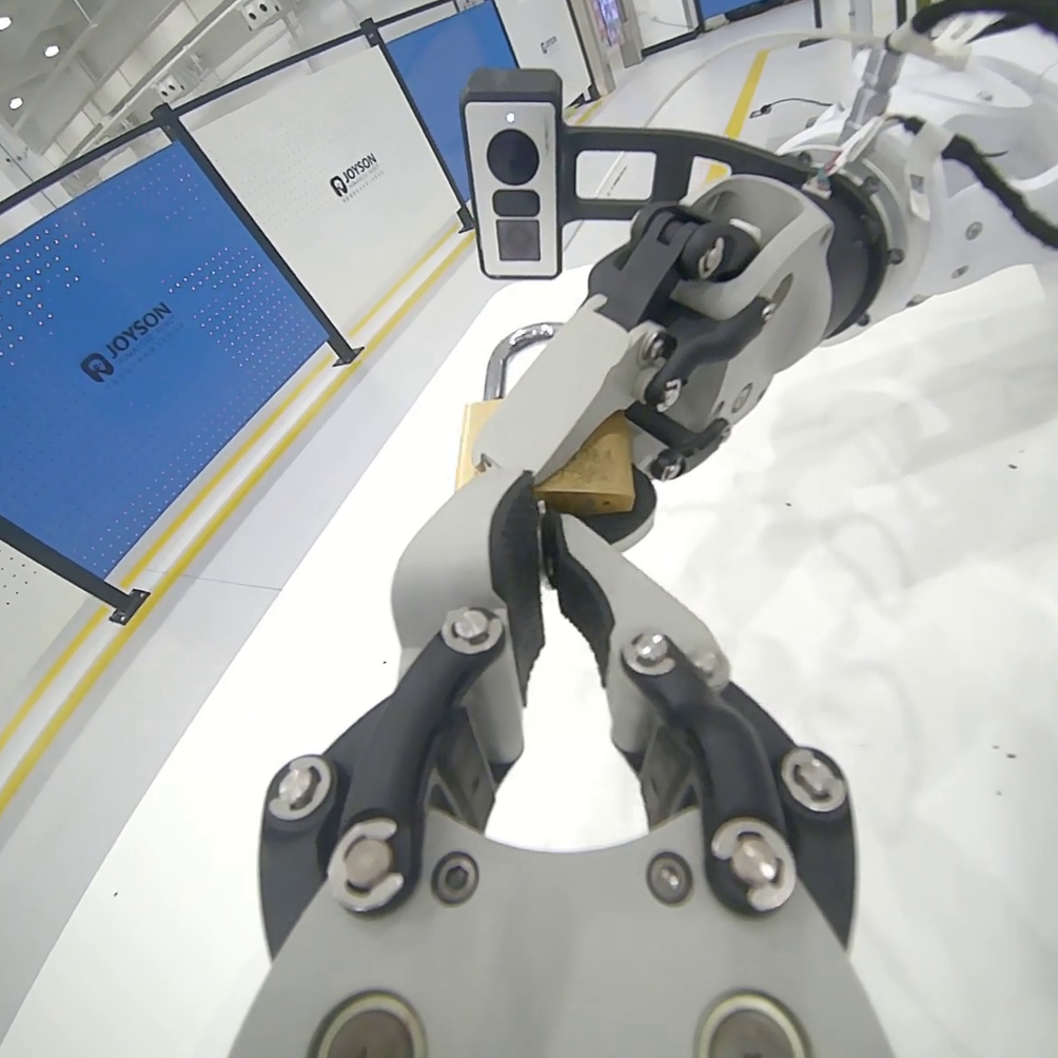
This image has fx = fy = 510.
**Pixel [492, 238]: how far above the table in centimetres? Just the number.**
20.7

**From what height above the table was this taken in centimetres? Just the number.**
26.5

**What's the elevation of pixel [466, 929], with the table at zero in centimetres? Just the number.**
20.6

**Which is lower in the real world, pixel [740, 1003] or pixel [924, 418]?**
pixel [924, 418]

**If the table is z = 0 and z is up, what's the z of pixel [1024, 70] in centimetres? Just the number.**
18.4

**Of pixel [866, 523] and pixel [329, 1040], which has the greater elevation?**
pixel [329, 1040]

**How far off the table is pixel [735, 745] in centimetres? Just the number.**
18.6

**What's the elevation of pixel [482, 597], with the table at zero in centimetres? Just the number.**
19.4

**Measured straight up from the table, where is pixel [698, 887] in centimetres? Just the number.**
19.5

